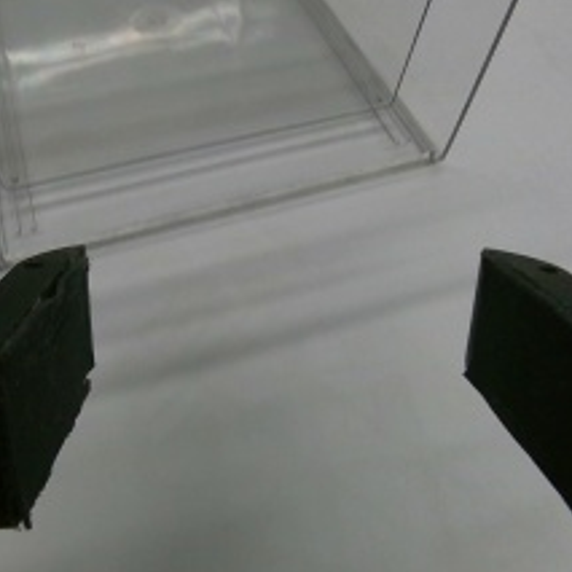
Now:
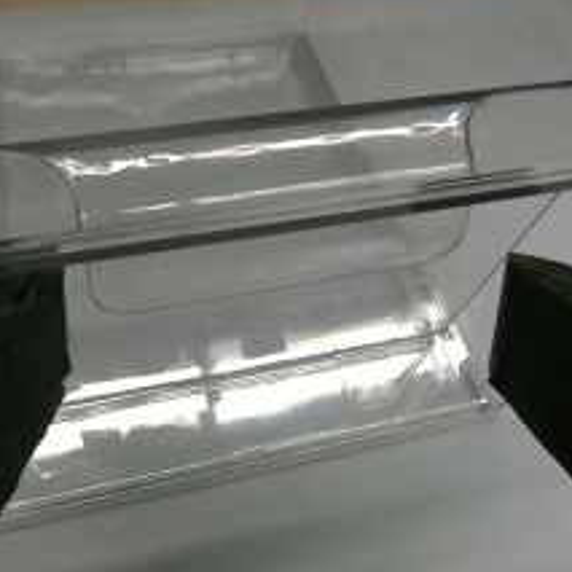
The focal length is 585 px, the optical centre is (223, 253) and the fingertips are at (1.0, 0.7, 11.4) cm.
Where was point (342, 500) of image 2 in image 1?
[317, 229]
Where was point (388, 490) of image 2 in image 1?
[354, 220]
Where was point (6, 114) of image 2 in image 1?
out of view
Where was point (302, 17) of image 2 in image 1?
out of view
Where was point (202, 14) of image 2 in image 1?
out of view
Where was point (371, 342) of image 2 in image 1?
[327, 116]
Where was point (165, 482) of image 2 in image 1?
[168, 225]
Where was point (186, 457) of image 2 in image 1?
[185, 206]
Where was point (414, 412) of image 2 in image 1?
[373, 165]
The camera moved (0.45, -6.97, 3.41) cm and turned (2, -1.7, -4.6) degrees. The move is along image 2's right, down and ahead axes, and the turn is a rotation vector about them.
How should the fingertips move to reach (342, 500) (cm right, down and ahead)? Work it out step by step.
Same point in image 1: (317, 229)
Lens distortion: small
With the camera's turn undone = (317, 229) rotated by (-2, 1.7, 4.6) degrees = (336, 258)
Shift in y = 258 − 500 = -242 px
Pixels from centre = 258 − 253 = 5 px
Depth = (focal length × move down − pixels from centre × move ahead) ÷ shift = (585 × (-6.97) − 5 × 3.41) ÷ (-242) = (-4077.45 − 17.05) ÷ (-242) = -4094.5 ÷ (-242) = 16.9 cm
Right of the camera = (x − centre x) × depth ÷ focal length = (342 − 223) × 16.9 ÷ 585 = 3.4 cm
Down from the camera = (y − centre y) × depth ÷ focal length = (500 − 253) × 16.9 ÷ 585 = 7.1 cm
From the fingertips = (right, down, depth) − fingertips = (3.4, 7.1, 16.9) − (1.0, 0.7, 11.4) = (2.4, 6.4, 5.5) cm
Would closing now pinch that exact spot? no
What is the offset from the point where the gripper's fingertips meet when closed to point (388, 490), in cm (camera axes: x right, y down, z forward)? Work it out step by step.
Same point in image 1: (354, 220)
Lens distortion: small
With the camera's turn undone = (354, 220) rotated by (-2, 1.7, 4.6) degrees = (374, 252)
Shift in y = 252 − 490 = -238 px
Pixels from centre = 252 − 253 = -1 px
Depth = (focal length × move down − pixels from centre × move ahead) ÷ shift = (585 × (-6.97) − (-1) × 3.41) ÷ (-238) = (-4077.45 − (-3.41)) ÷ (-238) = -4074.04 ÷ (-238) = 17.1 cm
Right of the camera = (x − centre x) × depth ÷ focal length = (388 − 223) × 17.1 ÷ 585 = 4.8 cm
Down from the camera = (y − centre y) × depth ÷ focal length = (490 − 253) × 17.1 ÷ 585 = 6.9 cm
From the fingertips = (right, down, depth) − fingertips = (4.8, 6.9, 17.1) − (1.0, 0.7, 11.4) = (3.8, 6.2, 5.7) cm
Would closing now pinch that exact spot? no
